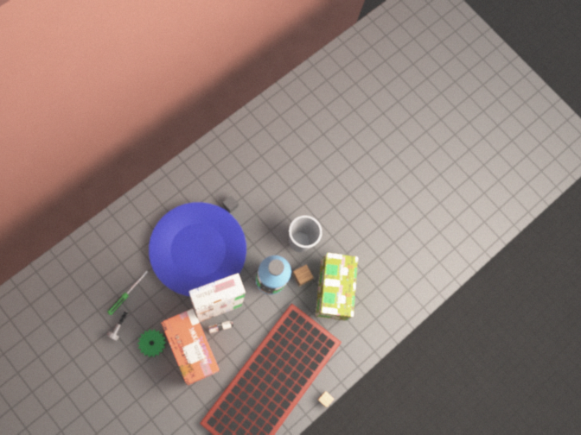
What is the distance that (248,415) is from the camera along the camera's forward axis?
1262 millimetres

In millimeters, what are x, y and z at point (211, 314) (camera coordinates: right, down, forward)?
(-158, 193, 1271)

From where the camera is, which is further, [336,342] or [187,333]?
[336,342]

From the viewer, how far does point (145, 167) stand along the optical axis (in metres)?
1.784

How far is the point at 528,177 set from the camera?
1.484 m

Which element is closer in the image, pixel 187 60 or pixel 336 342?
pixel 336 342

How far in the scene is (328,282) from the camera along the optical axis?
129.0cm

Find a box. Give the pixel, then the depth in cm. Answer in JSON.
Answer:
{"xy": [336, 286], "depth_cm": 129.0}

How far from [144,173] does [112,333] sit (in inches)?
25.74

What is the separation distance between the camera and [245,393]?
127.3cm

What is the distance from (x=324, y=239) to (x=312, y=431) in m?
0.869

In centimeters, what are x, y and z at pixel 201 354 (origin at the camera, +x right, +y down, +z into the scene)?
(-17.0, 26.2, 122.1)

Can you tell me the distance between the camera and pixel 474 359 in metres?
2.116

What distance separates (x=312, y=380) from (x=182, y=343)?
27.5 centimetres

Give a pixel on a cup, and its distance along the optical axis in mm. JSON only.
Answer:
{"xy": [304, 233], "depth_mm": 1384}

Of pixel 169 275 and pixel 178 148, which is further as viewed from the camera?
pixel 178 148

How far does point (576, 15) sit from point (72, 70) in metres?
2.101

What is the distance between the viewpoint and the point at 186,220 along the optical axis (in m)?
1.361

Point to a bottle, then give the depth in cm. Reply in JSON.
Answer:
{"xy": [272, 274], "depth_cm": 122.4}

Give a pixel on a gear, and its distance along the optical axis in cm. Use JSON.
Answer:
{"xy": [148, 339], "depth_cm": 128.0}

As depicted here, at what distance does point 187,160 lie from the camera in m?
1.405
